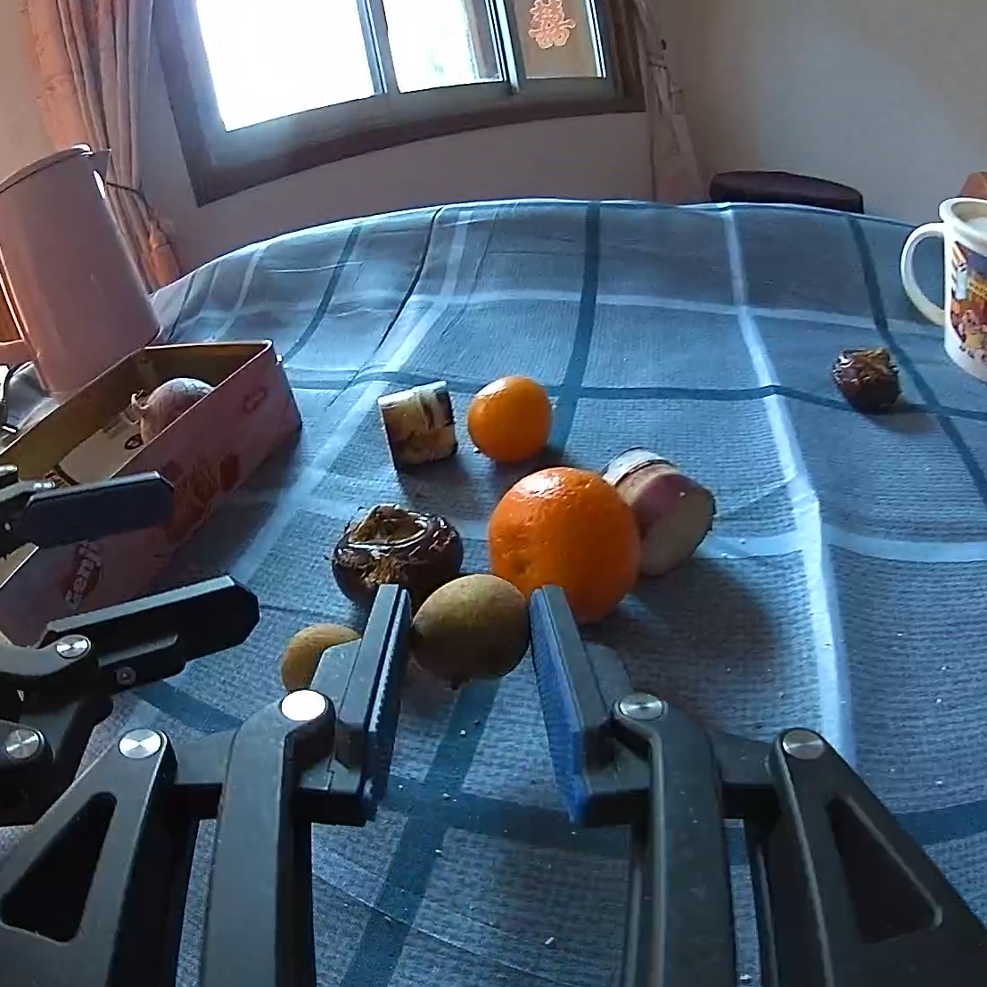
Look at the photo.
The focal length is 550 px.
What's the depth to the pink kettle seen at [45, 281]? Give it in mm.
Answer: Depth: 368 millimeters.
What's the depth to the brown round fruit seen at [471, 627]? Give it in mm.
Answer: Depth: 116 millimeters.
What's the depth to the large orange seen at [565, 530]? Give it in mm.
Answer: Depth: 142 millimeters.
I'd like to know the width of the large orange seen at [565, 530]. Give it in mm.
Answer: Approximately 44 millimeters.
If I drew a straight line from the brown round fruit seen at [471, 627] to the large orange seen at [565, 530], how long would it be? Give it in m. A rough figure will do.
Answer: Approximately 0.04 meters.
